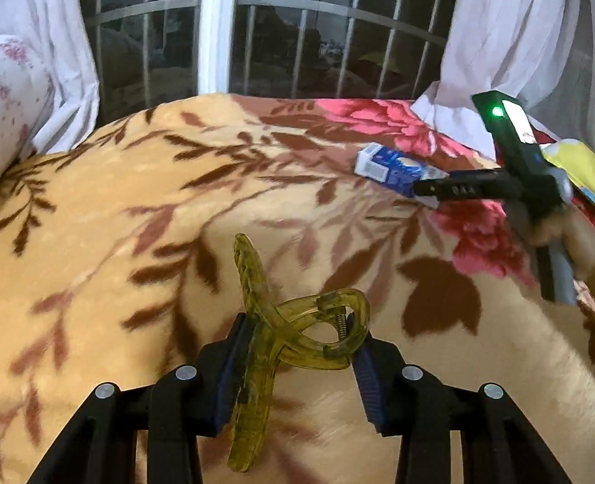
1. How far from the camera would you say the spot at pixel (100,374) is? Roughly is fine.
Approximately 0.13 m.
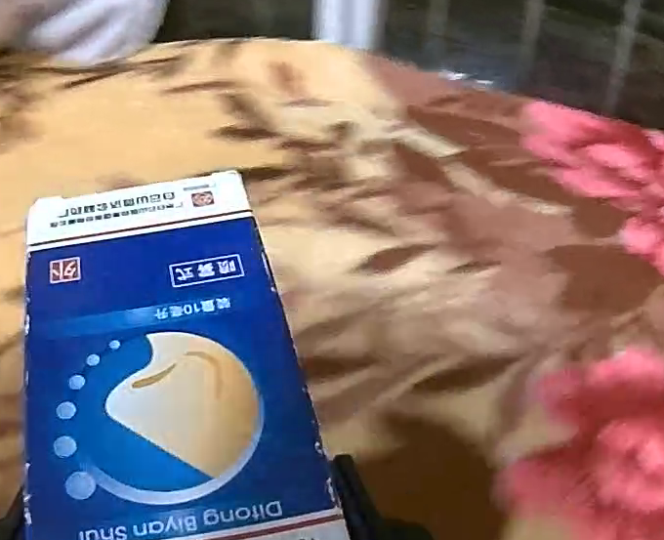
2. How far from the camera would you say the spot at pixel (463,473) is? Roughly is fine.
Approximately 0.28 m.
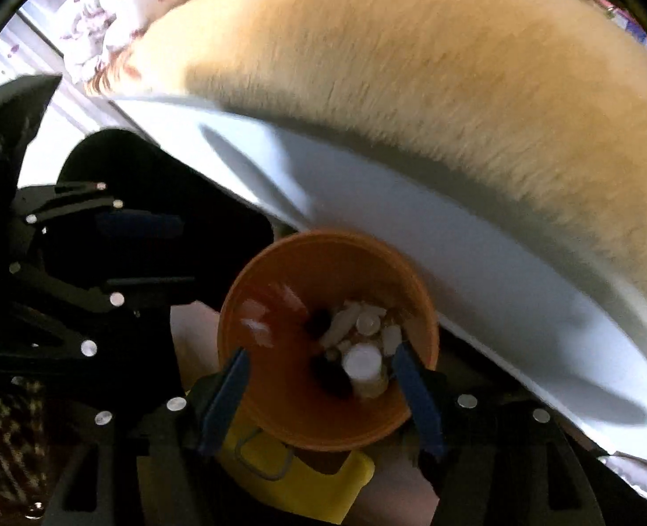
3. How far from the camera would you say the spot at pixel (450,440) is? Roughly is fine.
Approximately 0.06 m.
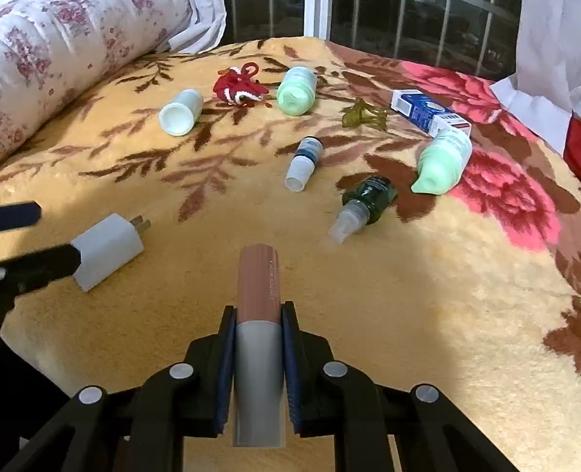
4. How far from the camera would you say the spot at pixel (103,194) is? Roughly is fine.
Approximately 0.24 m.
